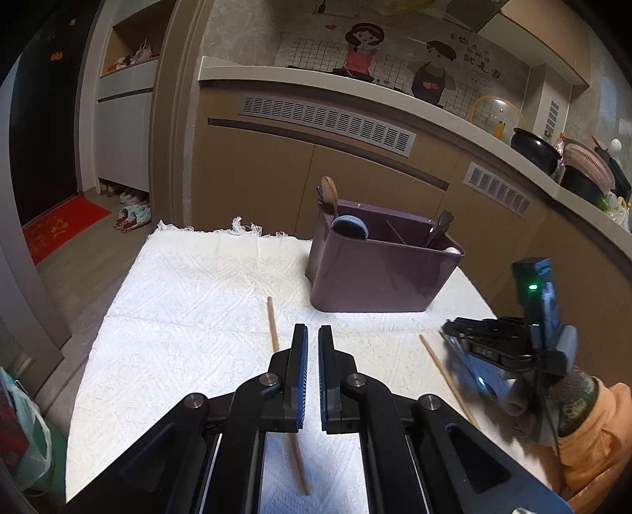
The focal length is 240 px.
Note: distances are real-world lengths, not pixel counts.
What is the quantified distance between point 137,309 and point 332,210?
243mm

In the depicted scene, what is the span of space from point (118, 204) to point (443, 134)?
6.316 ft

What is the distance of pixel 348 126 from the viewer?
2.146 ft

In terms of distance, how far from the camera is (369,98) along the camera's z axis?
1.861ft

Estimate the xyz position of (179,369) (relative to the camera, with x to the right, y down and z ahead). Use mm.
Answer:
(-122, 90, 183)

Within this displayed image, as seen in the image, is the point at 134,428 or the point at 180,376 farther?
the point at 180,376

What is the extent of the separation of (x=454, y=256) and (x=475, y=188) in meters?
0.562

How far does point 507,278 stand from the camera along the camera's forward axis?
74.1cm

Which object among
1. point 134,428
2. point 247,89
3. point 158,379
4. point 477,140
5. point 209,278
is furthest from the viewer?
point 247,89

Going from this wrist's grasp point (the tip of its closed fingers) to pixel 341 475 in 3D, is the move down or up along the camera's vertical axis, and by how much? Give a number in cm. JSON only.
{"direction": "down", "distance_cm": 13.0}

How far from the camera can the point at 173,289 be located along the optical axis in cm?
25.3

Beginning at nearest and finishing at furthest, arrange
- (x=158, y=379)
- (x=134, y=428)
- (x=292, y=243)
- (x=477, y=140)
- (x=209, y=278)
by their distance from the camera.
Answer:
(x=134, y=428)
(x=158, y=379)
(x=209, y=278)
(x=292, y=243)
(x=477, y=140)

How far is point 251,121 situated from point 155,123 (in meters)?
0.397

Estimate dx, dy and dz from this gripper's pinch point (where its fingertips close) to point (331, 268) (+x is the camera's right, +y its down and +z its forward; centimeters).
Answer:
(1.7, -3.6, 11.9)

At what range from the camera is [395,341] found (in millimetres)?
274

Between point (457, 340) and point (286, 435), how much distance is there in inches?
10.37

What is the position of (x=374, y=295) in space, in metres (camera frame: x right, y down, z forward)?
(0.070, 0.031, 0.282)

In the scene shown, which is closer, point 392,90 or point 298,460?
point 298,460

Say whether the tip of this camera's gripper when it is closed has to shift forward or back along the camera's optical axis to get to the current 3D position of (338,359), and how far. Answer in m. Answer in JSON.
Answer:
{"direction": "back", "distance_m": 0.037}

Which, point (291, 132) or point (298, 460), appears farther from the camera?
point (291, 132)

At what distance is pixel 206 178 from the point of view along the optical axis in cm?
88.7

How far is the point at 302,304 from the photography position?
0.949 feet

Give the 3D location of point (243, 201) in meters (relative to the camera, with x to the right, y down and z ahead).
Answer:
(-0.280, -0.265, 0.904)

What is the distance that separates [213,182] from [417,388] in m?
0.975

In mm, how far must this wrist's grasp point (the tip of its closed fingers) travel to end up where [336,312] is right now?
164

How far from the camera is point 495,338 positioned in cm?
19.8

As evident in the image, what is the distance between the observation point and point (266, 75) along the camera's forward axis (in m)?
0.591
